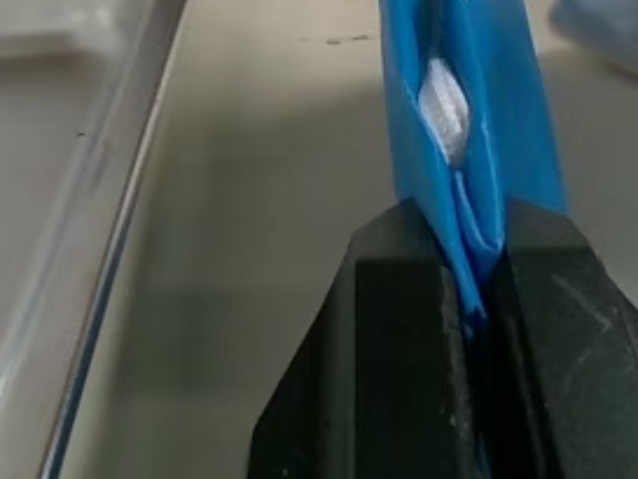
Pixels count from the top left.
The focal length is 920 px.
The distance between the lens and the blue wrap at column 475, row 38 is 10.4 cm.
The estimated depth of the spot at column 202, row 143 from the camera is 24.1 cm.
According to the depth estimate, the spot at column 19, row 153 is 25.1 cm from the camera.
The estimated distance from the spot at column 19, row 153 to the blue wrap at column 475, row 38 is 17.7 cm.
